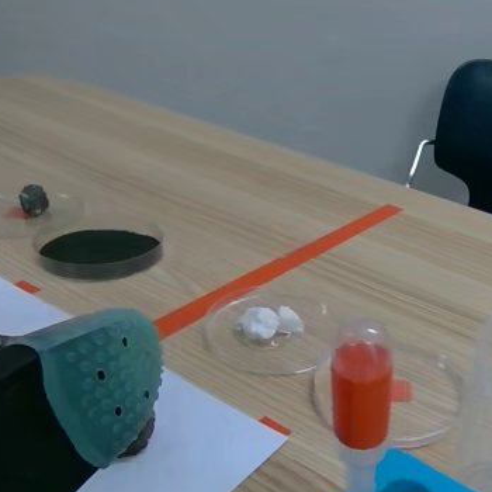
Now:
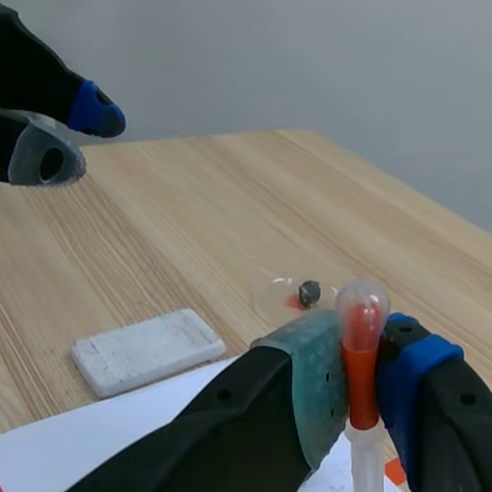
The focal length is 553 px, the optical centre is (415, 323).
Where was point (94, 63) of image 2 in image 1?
out of view
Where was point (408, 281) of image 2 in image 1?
[167, 184]
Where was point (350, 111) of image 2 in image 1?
[115, 65]
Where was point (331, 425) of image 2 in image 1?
on the gripper
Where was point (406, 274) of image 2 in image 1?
[166, 179]
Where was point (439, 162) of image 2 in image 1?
[228, 109]
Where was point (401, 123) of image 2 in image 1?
[176, 71]
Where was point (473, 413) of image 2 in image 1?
on the gripper
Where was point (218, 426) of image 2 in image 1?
on the gripper
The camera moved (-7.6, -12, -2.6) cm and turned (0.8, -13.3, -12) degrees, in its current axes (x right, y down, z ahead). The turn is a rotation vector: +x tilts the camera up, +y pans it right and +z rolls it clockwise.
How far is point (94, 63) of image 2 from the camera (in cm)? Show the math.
Match in image 1: out of view, so can't triangulate
Depth by eye ≈ 127.1 cm
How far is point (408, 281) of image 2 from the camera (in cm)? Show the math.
Match in image 1: (167, 184)
Lens distortion: small
With the camera's turn undone = (167, 184) rotated by (-0.8, 13.3, 12) degrees = (339, 169)
Disparity in y = 169 − 281 = -112 px
Pixels from centre = 169 − 323 = -154 px
Depth = (focal length × move down − pixels from centre × move ahead) ÷ disparity = (553 × (-12) − (-154) × (-2.6)) ÷ (-112) = (-6636 − 400.4) ÷ (-112) = -7036.4 ÷ (-112) = 62.8 cm
